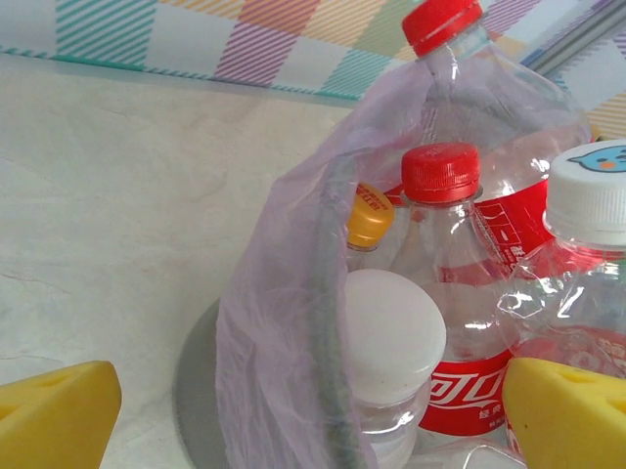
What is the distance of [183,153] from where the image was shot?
0.42m

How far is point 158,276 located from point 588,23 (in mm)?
789

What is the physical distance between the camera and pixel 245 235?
42.3 centimetres

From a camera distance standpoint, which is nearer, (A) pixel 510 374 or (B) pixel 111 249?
(A) pixel 510 374

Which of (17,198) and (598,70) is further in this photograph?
(598,70)

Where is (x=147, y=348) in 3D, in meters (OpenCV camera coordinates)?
(-0.139, 0.098, 0.331)

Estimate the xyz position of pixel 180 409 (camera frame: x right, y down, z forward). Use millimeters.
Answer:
(-108, 149, 326)

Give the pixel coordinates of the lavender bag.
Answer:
[279, 322]

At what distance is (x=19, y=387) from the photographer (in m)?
0.08

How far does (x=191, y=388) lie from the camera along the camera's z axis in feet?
1.10

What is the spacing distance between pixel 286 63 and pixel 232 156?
16.9 centimetres

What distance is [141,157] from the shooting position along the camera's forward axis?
396 millimetres

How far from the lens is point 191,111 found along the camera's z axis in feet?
1.48

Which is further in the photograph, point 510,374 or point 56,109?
point 56,109

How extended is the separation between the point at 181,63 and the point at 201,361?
0.35m

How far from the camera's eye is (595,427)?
0.07 metres

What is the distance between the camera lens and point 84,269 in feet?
1.08

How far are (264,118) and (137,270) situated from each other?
10.31 inches
